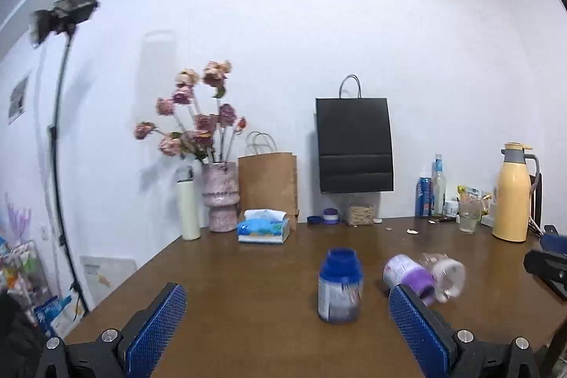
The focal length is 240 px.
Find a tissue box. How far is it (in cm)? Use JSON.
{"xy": [263, 231], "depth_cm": 66.4}
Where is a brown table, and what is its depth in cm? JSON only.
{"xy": [249, 356], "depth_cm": 25.4}
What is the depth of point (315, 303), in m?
0.37
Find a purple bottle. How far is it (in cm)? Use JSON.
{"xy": [407, 274], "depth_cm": 32.2}
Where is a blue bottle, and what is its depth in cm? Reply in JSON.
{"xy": [340, 290], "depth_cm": 29.7}
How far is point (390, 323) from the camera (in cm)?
29.5
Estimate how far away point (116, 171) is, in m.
0.85
